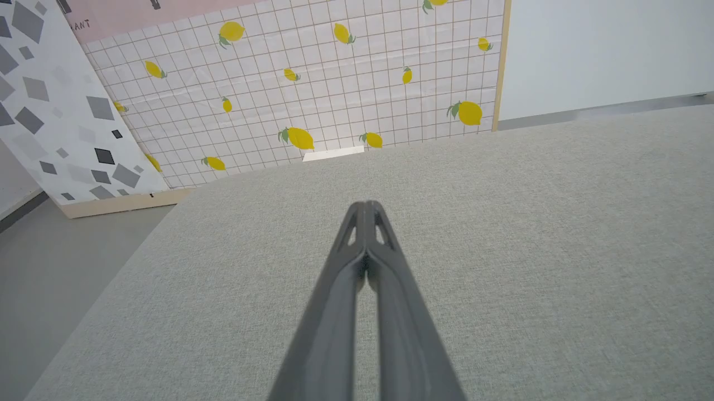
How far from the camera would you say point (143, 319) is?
0.252 metres

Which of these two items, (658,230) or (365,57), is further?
(365,57)

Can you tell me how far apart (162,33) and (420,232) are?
3.094 feet

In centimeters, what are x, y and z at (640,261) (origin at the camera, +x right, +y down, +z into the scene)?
(22.8, 5.7, 20.5)

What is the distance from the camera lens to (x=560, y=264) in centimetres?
21.5

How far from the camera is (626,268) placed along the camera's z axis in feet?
0.665

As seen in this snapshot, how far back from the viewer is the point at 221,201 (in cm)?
40.5

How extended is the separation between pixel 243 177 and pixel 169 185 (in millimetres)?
833

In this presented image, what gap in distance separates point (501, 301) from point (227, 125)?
37.98 inches

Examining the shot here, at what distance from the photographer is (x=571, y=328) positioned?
0.585ft

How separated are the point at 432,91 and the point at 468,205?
2.243ft

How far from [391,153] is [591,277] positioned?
0.959ft

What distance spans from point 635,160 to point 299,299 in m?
0.410

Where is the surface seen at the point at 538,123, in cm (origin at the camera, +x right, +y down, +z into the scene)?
(77.3, -28.3, 112.5)

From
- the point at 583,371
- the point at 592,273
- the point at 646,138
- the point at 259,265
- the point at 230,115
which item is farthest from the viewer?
the point at 230,115

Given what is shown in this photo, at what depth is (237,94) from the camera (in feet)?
2.861

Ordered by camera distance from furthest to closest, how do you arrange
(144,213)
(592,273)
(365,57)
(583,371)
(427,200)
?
(144,213)
(365,57)
(427,200)
(592,273)
(583,371)

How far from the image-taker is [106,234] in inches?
41.89

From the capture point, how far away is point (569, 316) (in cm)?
18.5

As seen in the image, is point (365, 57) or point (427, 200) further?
point (365, 57)

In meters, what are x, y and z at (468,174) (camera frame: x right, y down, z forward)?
(0.143, -0.021, 0.340)

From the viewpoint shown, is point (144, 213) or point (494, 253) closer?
point (494, 253)

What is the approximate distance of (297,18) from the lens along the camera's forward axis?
75.3 centimetres
